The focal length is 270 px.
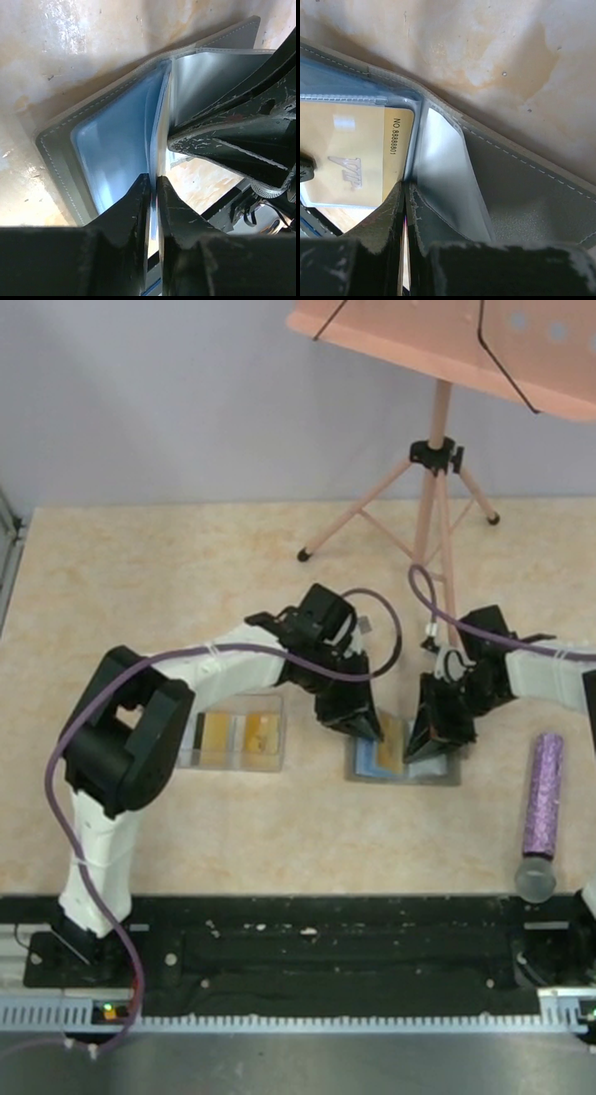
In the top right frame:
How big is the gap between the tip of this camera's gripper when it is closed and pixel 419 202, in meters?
0.040

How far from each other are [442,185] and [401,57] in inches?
2.19

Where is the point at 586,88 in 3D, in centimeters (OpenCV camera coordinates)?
(3.5, -1.5, 7.3)

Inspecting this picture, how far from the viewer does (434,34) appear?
0.288 ft

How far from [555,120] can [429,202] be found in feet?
0.228

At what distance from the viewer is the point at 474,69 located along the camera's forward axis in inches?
3.45

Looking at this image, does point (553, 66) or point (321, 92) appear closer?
point (553, 66)

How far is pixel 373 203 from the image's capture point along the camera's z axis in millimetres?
149

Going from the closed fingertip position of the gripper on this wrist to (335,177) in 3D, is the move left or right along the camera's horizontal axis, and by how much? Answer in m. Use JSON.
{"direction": "left", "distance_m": 0.035}

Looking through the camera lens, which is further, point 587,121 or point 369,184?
point 369,184

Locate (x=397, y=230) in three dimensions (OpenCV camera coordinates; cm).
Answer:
(-1.6, 2.5, 8.1)

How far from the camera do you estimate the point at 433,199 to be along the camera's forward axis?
0.125 meters

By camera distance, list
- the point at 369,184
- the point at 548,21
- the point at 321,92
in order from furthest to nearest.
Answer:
the point at 369,184 → the point at 321,92 → the point at 548,21

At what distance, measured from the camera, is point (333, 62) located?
0.102 meters

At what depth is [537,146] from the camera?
9.2cm

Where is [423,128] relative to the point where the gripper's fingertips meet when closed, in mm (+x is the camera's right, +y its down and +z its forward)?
(13, -29, -38)

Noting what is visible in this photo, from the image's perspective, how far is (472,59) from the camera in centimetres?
8.6

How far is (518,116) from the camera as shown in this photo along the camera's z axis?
8.9 centimetres

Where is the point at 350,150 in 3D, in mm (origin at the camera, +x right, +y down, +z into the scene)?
(-45, 1, 118)

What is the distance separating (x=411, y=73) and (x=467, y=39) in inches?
1.12

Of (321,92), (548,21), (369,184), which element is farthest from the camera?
(369,184)

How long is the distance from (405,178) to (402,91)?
0.160 feet

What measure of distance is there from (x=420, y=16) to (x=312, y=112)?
0.181 ft

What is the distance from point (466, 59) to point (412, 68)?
2.4cm

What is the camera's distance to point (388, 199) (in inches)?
4.38
